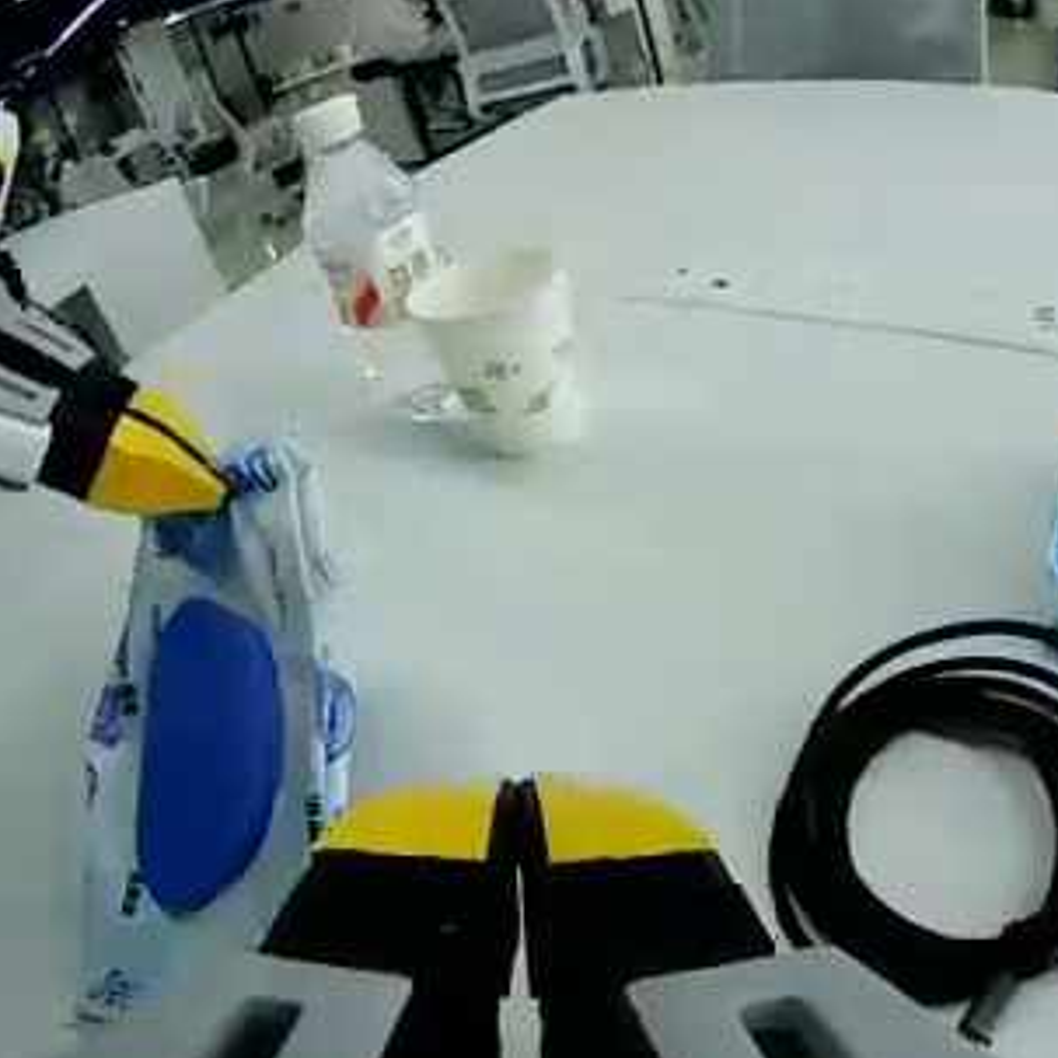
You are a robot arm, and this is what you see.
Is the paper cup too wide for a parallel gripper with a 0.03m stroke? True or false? True
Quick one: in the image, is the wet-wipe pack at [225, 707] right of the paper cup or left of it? Left
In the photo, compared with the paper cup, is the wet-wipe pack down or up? Down
